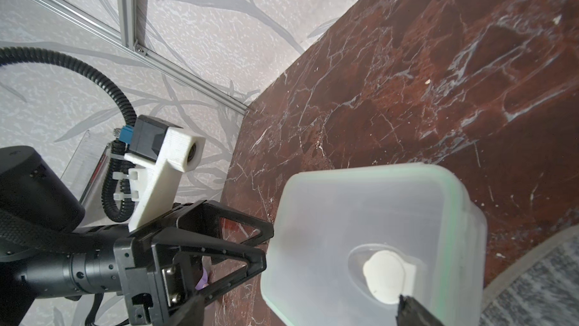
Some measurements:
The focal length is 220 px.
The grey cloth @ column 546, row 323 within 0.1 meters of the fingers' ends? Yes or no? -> No
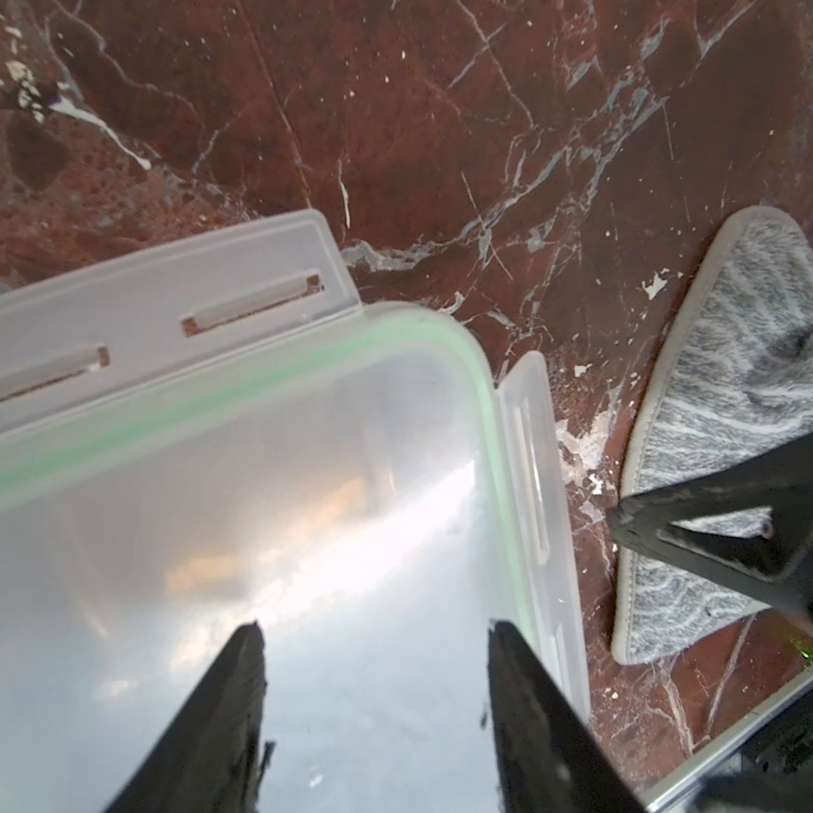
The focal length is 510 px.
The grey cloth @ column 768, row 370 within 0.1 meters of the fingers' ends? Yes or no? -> No
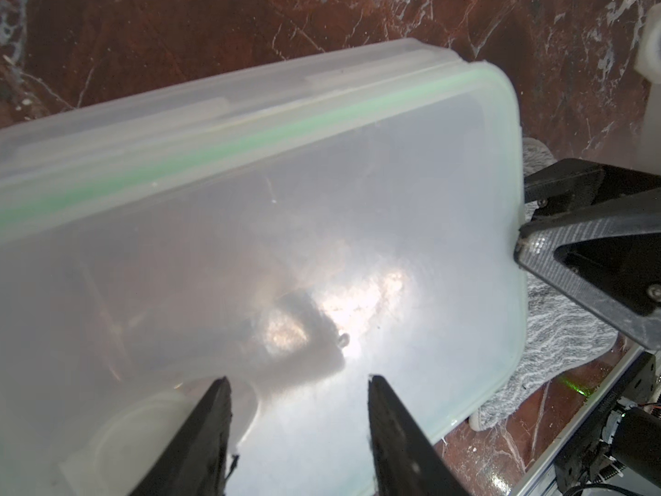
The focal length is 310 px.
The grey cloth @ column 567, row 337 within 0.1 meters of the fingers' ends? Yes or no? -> No
